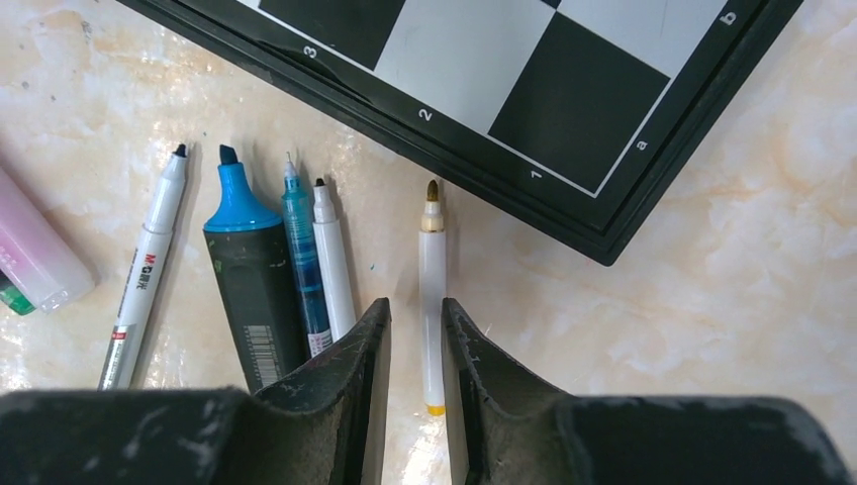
### Would you say the pink highlighter is left or right of the gripper?
Left

### How far off are the gripper fingertips from the small blue pen cap?
6.5 cm

### Is the separation between the white pen at (x=156, y=234) and the tool tip below 20 cm? Yes or no?
Yes

### What distance is the teal pen at (x=295, y=199) from the robot's fingertips?
5.4 cm

